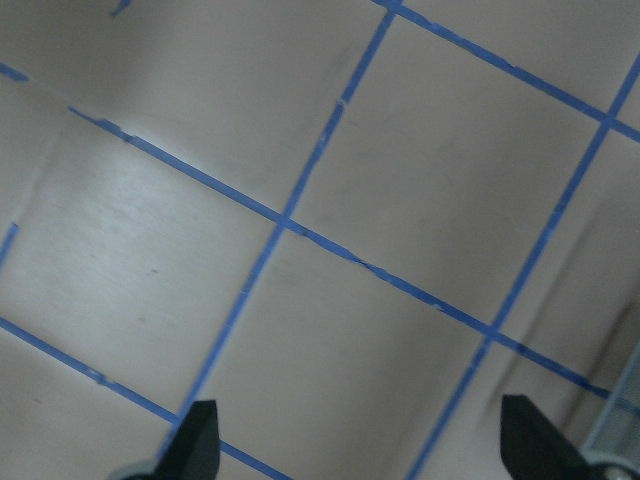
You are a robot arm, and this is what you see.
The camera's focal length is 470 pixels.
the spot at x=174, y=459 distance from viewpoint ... 11.2 centimeters.
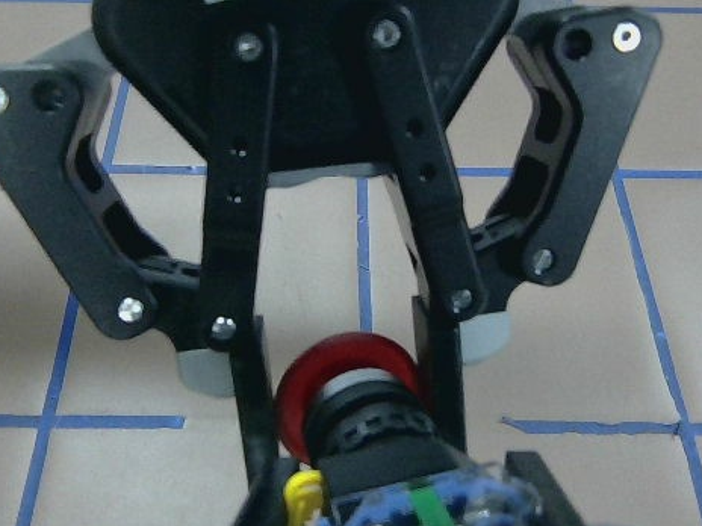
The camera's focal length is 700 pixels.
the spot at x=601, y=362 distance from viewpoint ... 55.5 centimeters.
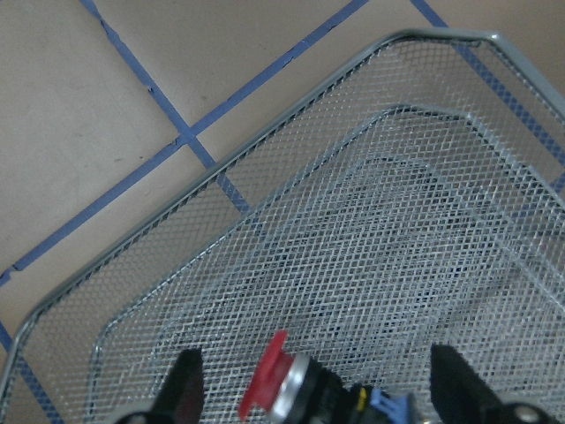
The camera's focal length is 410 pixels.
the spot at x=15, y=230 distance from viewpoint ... 37.0 centimeters.
